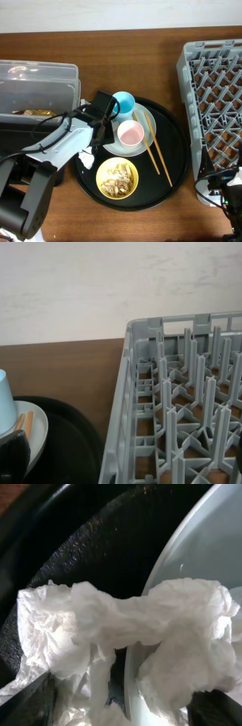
Question: camera to the large grey plastic dishwasher rack at pixel (221, 411) distance pls
Options: 0.099 m | 0.208 m
Answer: 0.208 m

Question: Check: the large grey plastic dishwasher rack at pixel (221, 411) lies to the left of the end effector?
Options: Yes | No
Answer: No

